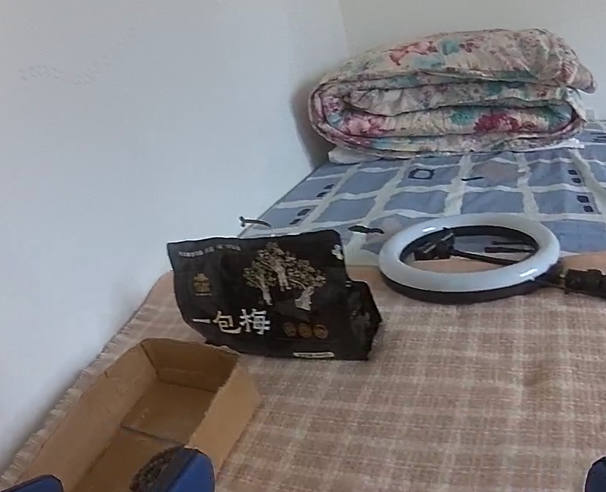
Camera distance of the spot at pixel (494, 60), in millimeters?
960
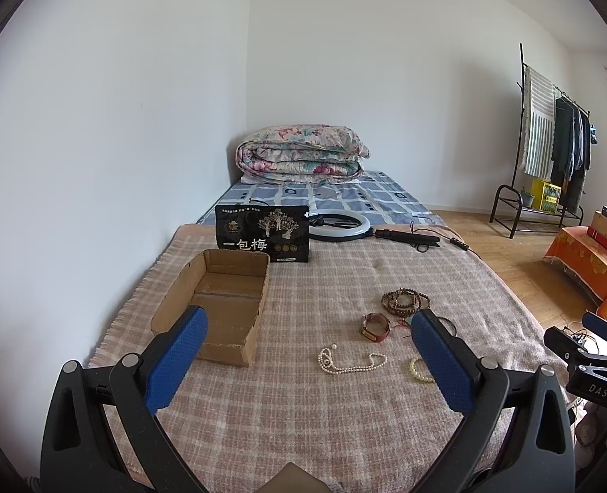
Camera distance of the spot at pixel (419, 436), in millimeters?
236
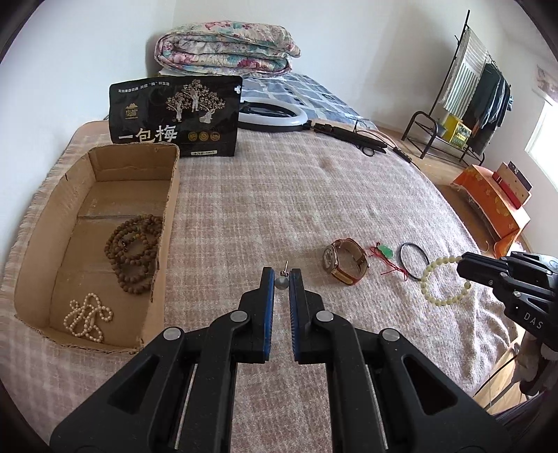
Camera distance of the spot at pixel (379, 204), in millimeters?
370
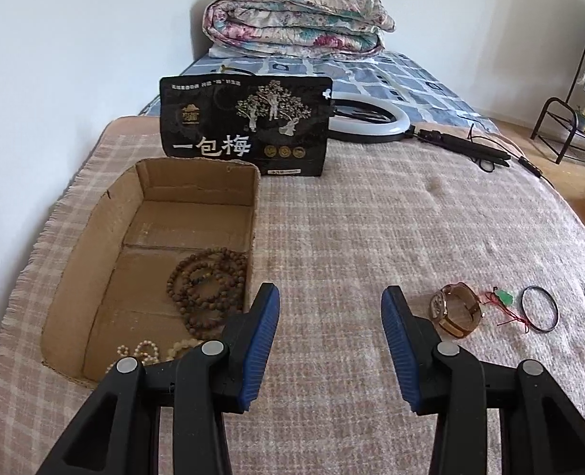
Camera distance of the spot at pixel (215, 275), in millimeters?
281
